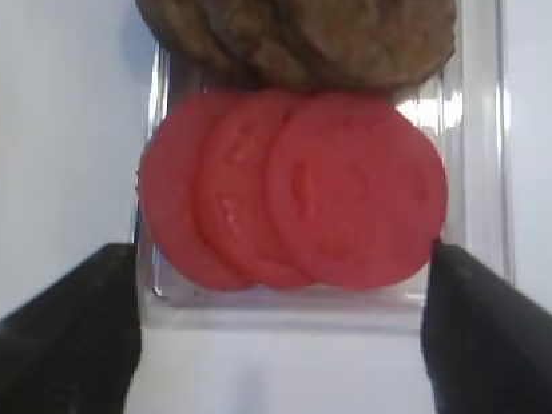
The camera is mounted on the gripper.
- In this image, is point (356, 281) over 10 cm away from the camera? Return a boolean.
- true
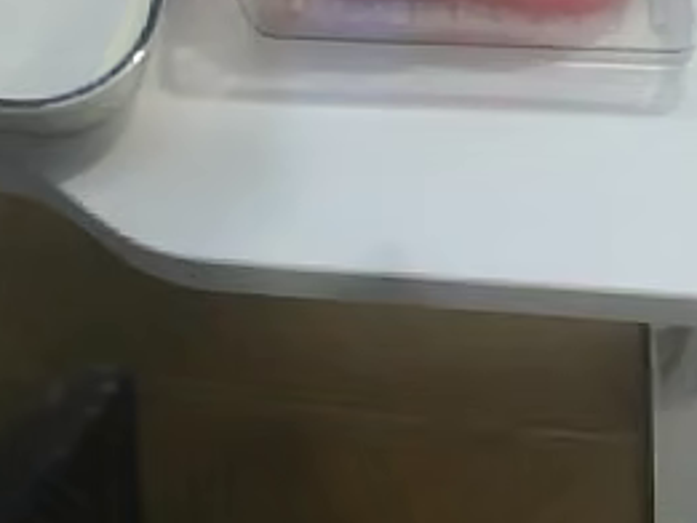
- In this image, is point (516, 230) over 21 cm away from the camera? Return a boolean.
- true
